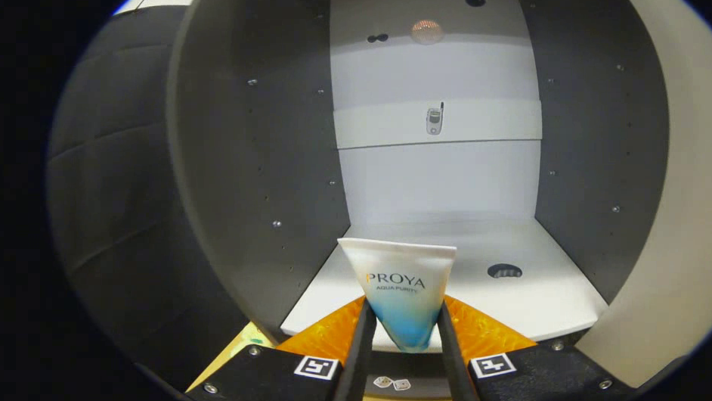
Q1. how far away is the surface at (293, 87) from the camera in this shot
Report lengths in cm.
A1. 28.2 centimeters.

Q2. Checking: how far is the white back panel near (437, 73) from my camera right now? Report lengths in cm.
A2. 33.5 centimeters.

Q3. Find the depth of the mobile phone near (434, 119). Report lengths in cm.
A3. 36.3 centimeters.

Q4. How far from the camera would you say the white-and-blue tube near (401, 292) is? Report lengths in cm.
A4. 10.7 centimeters.

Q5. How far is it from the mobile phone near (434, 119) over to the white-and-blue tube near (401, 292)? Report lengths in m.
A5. 0.339 meters.

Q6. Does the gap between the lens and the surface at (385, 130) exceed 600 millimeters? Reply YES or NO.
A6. NO.

